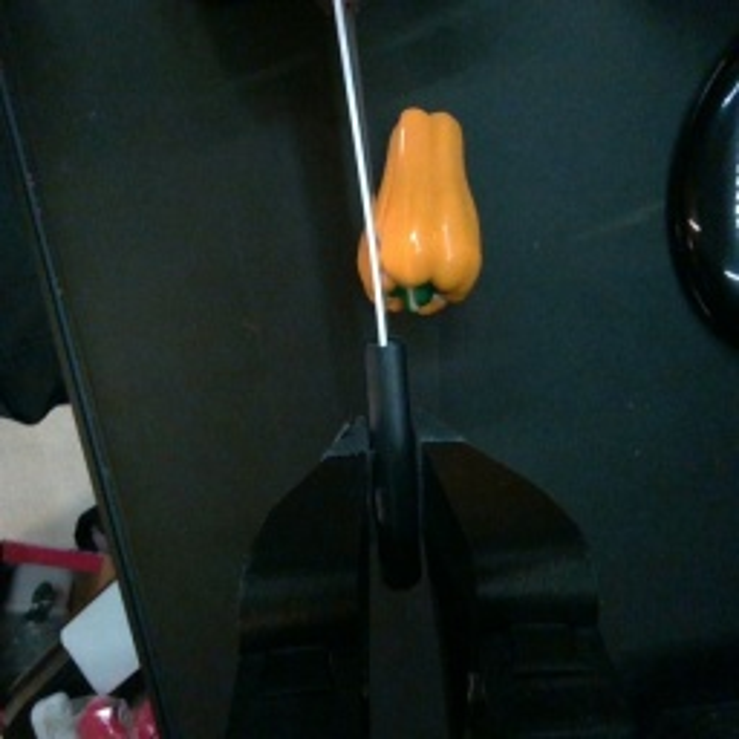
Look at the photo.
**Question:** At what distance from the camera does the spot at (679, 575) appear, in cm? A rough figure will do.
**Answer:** 21 centimeters

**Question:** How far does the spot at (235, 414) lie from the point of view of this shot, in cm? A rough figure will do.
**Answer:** 25 centimeters

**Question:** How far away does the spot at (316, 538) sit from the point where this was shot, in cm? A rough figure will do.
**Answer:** 8 centimeters

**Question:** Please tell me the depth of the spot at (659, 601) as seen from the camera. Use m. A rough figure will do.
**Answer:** 0.22 meters

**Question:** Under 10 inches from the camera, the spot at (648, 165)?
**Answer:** yes

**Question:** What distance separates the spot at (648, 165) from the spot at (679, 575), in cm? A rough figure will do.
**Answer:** 14 centimeters

